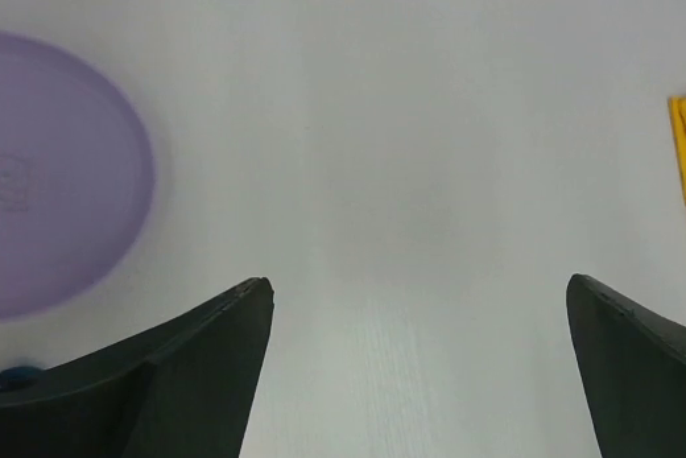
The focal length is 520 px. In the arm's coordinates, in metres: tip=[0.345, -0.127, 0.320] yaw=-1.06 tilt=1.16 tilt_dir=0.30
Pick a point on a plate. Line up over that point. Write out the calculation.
Plate: pixel (69, 152)
Spot straight below the gripper: (258, 328)
Error right in the image: about -0.147 m
Error up in the image: about 0.125 m
Image right, in the arm's axes = (cos(yaw), sin(yaw)) = (cos(-1.06), sin(-1.06)) = (0.489, -0.872)
Image up, in the arm's axes = (-sin(yaw), cos(yaw)) = (0.872, 0.489)
Move = error right * image right + error up * image up = -0.147 * (0.489, -0.872) + 0.125 * (0.872, 0.489) = (0.037, 0.189) m
New position = tip + move = (0.345, -0.127) + (0.037, 0.189) = (0.382, 0.062) m
Length of the move = sqrt(0.037^2 + 0.189^2) = 0.193 m
Lined up before the move (within 0.02 m)? 0.193 >= 0.02, so no
